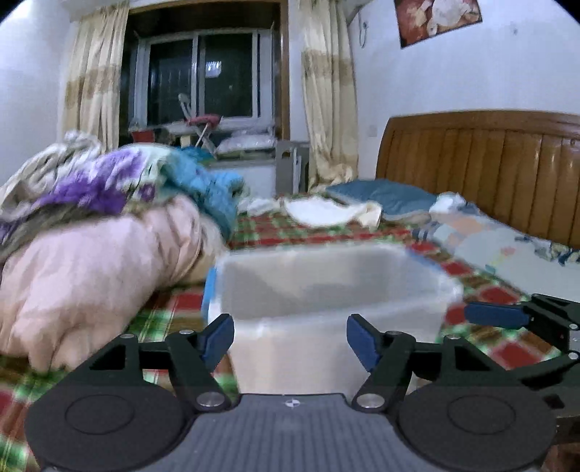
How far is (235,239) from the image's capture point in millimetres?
850

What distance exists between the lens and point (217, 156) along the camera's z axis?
202.5 cm

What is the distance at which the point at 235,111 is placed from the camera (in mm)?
2356

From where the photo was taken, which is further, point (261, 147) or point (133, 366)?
point (261, 147)

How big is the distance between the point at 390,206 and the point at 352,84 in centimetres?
149.9

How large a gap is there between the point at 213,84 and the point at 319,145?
53.08 inches

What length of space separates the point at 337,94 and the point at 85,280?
2134mm

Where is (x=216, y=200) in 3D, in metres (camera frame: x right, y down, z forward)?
(-0.175, -0.139, 0.626)

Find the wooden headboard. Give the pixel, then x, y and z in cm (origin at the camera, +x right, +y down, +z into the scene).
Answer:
(489, 167), at (81.7, -36.9, 83.1)

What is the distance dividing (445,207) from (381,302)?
70.4cm

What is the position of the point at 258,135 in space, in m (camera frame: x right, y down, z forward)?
(-0.266, -1.052, 2.154)

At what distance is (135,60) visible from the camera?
5.936 ft

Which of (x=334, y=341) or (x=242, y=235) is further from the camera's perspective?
(x=242, y=235)

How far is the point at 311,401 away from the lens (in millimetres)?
62

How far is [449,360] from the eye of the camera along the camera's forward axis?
71 millimetres

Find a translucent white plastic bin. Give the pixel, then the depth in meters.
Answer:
[326,291], 0.396 meters

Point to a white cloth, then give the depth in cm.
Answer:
(326, 214), 105.1 cm

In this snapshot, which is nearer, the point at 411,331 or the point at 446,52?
the point at 411,331

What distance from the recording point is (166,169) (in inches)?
19.68

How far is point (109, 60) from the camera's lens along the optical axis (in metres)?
1.285
